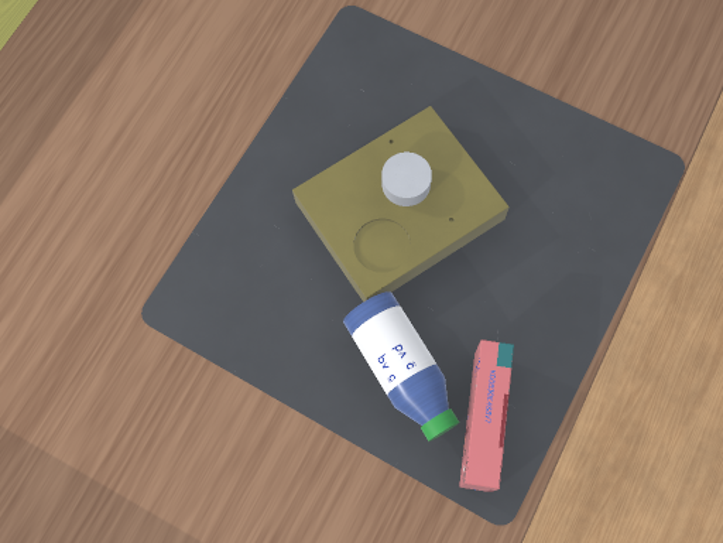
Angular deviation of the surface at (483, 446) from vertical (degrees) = 90
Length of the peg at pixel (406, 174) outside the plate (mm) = 19
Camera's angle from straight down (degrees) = 18
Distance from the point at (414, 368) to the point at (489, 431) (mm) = 78
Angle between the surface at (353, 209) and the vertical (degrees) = 90
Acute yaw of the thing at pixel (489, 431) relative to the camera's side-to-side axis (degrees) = 81
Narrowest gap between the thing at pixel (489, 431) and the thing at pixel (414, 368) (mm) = 8
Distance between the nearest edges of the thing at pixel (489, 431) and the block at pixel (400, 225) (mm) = 88
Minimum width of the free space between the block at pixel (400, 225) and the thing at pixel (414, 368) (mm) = 7
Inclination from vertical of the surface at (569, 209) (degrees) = 90
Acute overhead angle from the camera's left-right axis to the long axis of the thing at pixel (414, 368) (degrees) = 60
